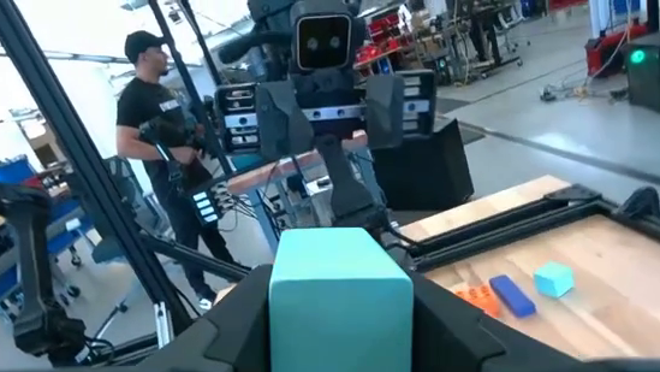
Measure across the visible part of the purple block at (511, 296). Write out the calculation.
Physical span ≈ 7.1 cm
Edges: (494, 277), (529, 315)
Apparent span = √((529 − 494)² + (315 − 277)²) = 52 px
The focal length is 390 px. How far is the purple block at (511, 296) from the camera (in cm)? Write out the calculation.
Distance from the camera = focal length × physical span / apparent span = 390 × 7.1 / 52 = 53.2 cm
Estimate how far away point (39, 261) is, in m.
0.697
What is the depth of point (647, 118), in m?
2.734
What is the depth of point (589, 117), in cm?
311.7
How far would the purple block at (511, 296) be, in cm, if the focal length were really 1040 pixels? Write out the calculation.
Distance from the camera = focal length × physical span / apparent span = 1040 × 7.1 / 52 = 142.0 cm
